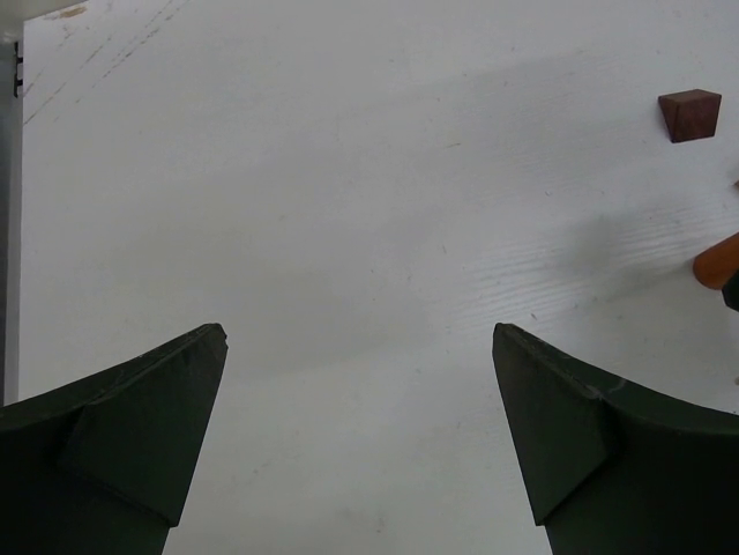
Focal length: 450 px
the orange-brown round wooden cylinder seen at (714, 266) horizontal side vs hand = Right
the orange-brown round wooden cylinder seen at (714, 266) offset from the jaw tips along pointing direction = 4.2 in
